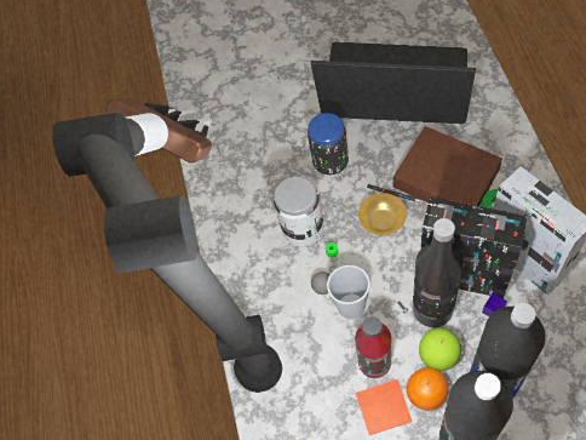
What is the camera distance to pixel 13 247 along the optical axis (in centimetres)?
249.7

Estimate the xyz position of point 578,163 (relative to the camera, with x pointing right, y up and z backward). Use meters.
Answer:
(1.040, 0.211, -2.379)

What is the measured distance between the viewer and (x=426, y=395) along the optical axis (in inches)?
42.32

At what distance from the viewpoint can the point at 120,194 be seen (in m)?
0.664

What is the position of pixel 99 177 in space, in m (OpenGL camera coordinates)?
(-0.188, 0.041, -0.701)

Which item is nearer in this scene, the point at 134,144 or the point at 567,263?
the point at 134,144

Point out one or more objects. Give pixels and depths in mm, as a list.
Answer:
- box (544,228): 1063 mm
- jar (299,211): 1206 mm
- laptop (395,83): 1303 mm

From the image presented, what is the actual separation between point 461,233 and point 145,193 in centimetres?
56.8

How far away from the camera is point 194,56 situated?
1.597 m

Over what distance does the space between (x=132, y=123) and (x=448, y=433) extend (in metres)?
0.611

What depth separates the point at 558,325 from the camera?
116.5 cm

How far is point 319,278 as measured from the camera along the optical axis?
122.9 cm

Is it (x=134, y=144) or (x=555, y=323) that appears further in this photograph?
(x=555, y=323)

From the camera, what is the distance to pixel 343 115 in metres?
1.446

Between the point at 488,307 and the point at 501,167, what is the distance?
32.7cm

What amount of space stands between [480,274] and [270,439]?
1.493 feet

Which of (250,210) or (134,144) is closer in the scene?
(134,144)

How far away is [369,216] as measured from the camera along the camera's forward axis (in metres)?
1.323
